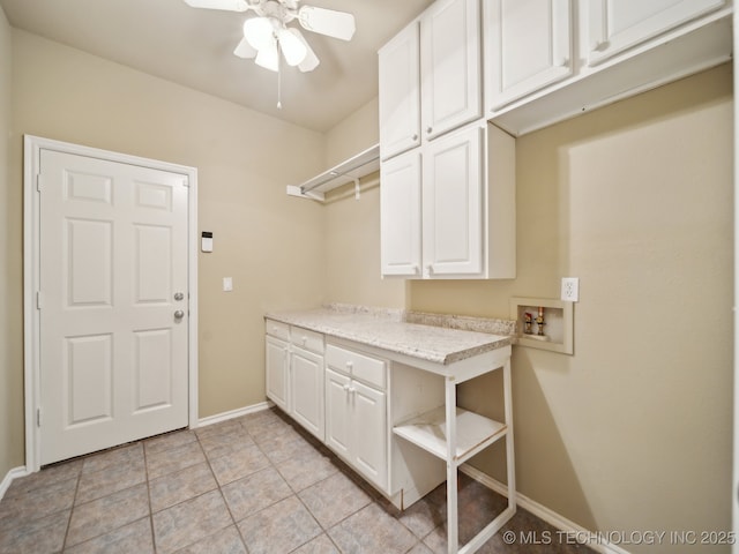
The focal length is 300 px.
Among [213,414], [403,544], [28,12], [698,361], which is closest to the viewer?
[698,361]

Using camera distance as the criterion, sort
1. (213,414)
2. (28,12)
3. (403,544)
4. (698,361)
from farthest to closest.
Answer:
(213,414) > (28,12) > (403,544) > (698,361)

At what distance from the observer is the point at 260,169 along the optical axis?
9.20 feet

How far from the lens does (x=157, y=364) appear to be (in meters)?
2.29

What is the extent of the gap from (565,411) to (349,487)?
4.03 ft

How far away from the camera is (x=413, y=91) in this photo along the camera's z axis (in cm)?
173

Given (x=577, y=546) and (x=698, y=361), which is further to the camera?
(x=577, y=546)

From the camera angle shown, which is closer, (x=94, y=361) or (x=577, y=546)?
(x=577, y=546)

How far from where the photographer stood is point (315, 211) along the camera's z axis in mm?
3160

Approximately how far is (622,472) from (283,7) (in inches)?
106

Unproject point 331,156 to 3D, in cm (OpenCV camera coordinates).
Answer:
(-39, -126, 314)

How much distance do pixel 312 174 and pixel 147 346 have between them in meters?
2.12

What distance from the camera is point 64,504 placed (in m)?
1.60

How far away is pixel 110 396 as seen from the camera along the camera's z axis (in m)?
2.12

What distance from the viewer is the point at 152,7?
1712mm

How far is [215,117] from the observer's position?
2.57 metres

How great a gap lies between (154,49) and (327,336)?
2.26 meters

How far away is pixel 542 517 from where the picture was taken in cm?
151

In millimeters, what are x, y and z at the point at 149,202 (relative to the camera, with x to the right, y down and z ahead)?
(-1644, -557, 2250)

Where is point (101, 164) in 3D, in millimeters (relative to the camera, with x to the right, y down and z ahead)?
(-1850, -776, 2074)

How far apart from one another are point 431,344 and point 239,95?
258 cm

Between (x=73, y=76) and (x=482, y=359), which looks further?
(x=73, y=76)

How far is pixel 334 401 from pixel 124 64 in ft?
9.18
